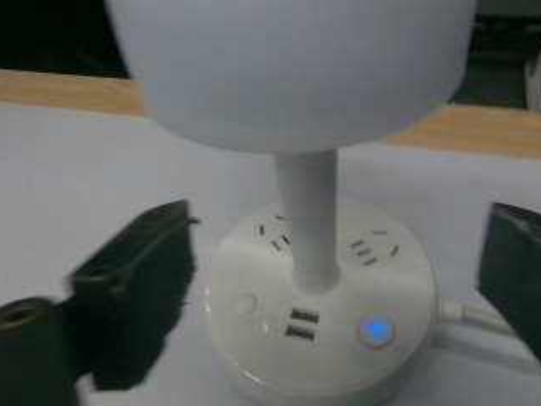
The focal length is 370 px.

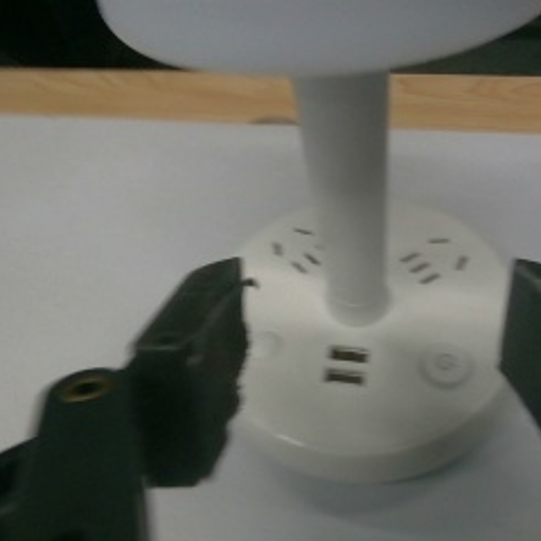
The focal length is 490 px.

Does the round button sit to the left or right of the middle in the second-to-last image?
right
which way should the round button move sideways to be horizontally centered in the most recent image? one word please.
left
